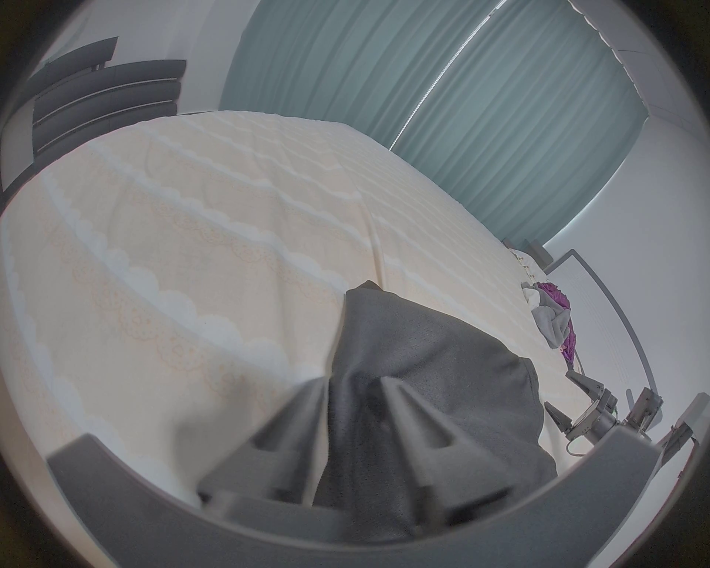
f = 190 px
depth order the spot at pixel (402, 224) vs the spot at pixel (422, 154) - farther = spot at pixel (422, 154)
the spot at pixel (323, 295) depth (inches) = 5.2
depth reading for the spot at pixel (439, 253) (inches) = 12.2
